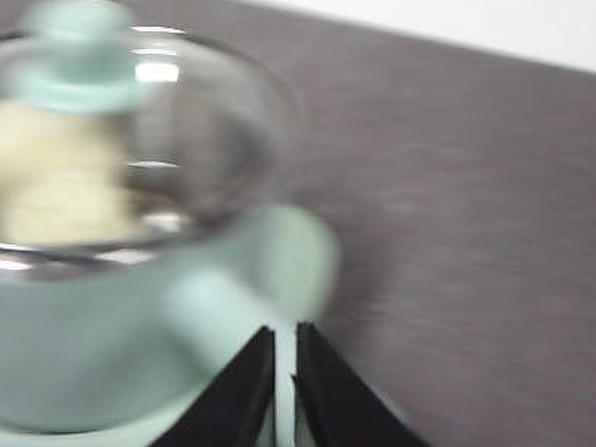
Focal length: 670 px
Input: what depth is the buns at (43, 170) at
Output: I'd say 27.8 cm.
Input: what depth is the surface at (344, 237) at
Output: I'd say 43.0 cm.
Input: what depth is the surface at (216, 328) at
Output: I'd say 21.5 cm.
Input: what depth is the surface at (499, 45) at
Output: I'd say 65.5 cm.
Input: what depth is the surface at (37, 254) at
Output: I'd say 19.7 cm.
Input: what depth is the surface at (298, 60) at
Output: I'd say 61.2 cm.
